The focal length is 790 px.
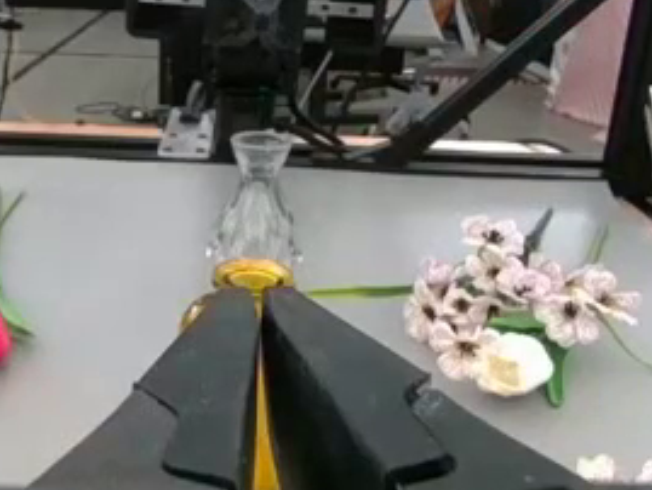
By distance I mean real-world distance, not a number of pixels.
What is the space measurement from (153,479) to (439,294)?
46.7 cm

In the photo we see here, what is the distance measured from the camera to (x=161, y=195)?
673 mm

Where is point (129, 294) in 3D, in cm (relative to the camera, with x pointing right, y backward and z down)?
(-12.9, -50.2, 3.3)

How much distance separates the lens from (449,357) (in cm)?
43.9

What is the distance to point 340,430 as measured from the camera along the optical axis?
7.5 cm

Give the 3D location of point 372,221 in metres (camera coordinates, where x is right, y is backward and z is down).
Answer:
(0.034, -0.656, -0.019)

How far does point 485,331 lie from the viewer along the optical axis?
47.7 centimetres

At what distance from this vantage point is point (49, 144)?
2.540ft

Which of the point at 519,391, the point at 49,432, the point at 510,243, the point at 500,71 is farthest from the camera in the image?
the point at 500,71

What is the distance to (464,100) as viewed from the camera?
763mm

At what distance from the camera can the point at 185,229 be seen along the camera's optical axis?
60.9cm

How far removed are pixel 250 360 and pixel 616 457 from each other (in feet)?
1.21

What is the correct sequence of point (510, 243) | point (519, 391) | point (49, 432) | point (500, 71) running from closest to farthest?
point (49, 432) < point (519, 391) < point (510, 243) < point (500, 71)

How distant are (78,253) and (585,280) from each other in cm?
32.9

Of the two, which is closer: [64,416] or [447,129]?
[64,416]

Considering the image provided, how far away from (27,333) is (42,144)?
1.271 feet

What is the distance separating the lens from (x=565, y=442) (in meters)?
0.42

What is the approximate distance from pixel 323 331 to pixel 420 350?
39.7cm

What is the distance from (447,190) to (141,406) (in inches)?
27.38

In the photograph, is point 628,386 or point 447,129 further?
point 447,129

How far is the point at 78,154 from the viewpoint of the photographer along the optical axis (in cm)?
75.1

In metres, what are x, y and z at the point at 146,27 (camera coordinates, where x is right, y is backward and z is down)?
(-0.133, -0.561, -0.161)

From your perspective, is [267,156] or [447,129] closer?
[267,156]
